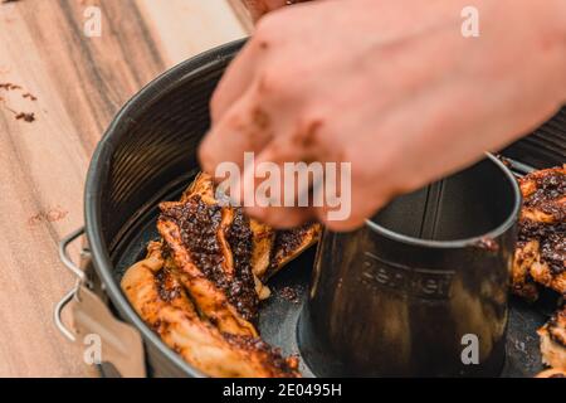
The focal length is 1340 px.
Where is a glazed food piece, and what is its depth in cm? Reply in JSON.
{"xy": [213, 282], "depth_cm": 52.9}
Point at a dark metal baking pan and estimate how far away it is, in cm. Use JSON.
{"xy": [164, 174], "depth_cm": 59.9}
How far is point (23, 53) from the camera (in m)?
0.716
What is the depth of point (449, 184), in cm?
52.6
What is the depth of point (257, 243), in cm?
55.6
